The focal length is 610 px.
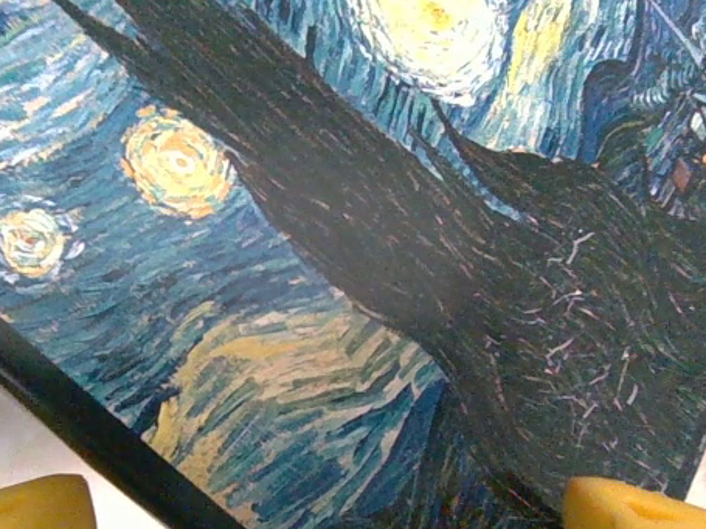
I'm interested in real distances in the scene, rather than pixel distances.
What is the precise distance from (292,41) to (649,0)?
8.2cm

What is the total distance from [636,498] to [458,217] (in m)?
0.048

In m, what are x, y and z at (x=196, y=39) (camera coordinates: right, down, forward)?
(-0.023, -0.032, 0.087)

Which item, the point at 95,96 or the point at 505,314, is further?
the point at 505,314

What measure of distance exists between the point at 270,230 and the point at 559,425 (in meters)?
0.057

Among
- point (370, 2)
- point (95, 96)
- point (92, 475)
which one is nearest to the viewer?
point (95, 96)

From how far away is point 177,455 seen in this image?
0.076 metres

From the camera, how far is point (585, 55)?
0.395ft

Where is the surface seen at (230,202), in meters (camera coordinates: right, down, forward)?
(-0.017, -0.009, 0.085)

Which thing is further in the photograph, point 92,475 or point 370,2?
point 92,475

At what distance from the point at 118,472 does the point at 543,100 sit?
0.308 ft

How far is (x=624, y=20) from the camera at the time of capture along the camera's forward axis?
0.415 feet

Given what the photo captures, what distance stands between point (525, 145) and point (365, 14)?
0.117 feet

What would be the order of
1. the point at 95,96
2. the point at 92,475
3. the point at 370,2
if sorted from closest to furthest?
the point at 95,96
the point at 370,2
the point at 92,475

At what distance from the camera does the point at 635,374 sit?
10.9 centimetres

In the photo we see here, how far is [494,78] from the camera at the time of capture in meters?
0.110

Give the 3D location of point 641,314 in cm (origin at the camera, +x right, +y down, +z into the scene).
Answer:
(5.2, 0.9, 11.2)

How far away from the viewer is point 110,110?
0.264 ft

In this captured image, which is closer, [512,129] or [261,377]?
[261,377]

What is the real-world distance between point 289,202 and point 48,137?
33mm

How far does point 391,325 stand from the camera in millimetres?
92

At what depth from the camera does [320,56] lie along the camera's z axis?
9.5cm

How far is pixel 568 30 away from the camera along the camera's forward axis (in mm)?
119
